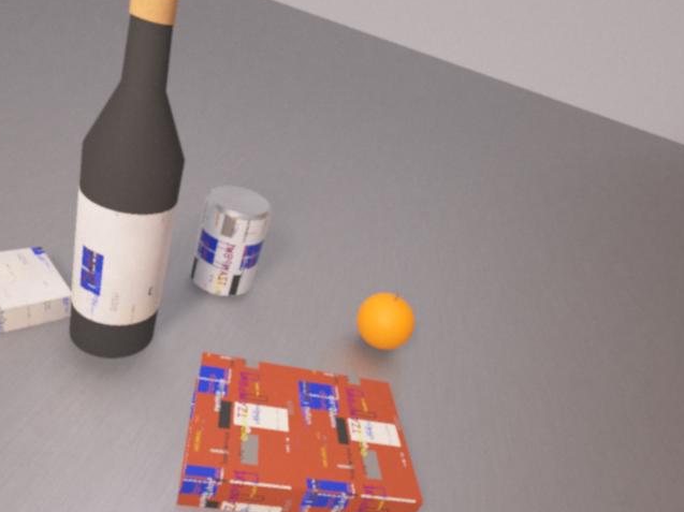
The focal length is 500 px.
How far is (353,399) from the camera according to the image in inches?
17.65

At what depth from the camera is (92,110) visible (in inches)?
36.13

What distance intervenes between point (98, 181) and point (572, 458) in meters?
0.53

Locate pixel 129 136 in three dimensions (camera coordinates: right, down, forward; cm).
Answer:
(-15.1, -8.5, 34.5)

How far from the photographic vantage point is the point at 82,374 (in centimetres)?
41.1

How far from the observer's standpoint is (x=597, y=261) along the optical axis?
1102 millimetres

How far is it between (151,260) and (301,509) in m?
0.23

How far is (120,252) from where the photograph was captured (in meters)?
0.38

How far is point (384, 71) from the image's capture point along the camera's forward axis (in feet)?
8.72

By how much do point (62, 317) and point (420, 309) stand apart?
17.27 inches

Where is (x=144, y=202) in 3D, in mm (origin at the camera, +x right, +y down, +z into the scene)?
(-149, -40, 366)

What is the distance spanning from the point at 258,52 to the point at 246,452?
6.263 feet

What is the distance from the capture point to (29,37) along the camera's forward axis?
3.892ft

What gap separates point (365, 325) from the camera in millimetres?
557

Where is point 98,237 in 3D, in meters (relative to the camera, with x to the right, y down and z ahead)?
(-0.189, -0.014, 0.374)

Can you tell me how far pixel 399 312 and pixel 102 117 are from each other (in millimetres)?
352

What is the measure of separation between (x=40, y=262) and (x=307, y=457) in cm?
32.1

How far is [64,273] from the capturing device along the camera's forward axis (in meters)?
0.51
